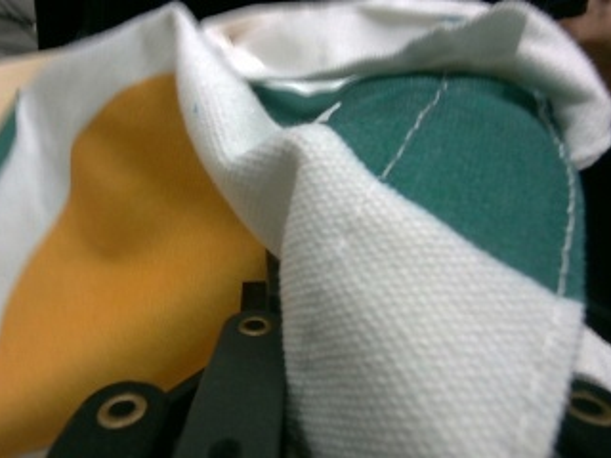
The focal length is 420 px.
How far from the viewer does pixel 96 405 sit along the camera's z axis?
0.060 metres

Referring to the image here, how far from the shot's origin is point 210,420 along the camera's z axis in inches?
2.18

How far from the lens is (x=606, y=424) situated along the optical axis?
60mm

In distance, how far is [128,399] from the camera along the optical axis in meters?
0.062

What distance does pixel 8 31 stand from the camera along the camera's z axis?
5.407 feet

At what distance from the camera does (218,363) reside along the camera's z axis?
6.7cm

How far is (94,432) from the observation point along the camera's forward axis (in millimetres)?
55

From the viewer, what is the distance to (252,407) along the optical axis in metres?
0.059
